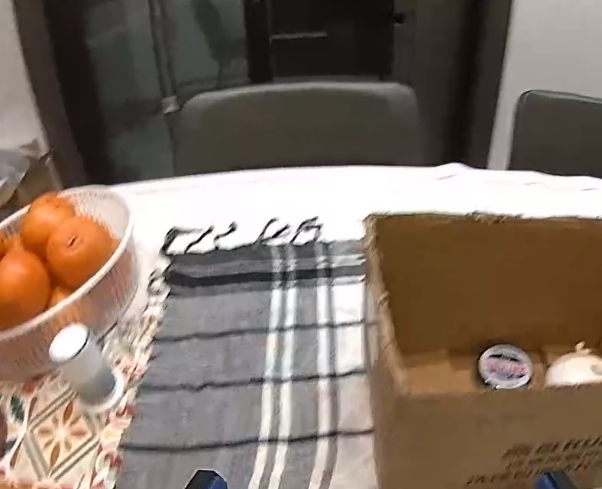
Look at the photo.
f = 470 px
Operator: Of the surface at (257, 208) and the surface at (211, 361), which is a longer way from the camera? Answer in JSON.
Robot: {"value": "surface at (257, 208)"}
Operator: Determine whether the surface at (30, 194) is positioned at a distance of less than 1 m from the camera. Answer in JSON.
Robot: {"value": false}
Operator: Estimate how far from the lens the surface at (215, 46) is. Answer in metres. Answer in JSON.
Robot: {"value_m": 1.48}
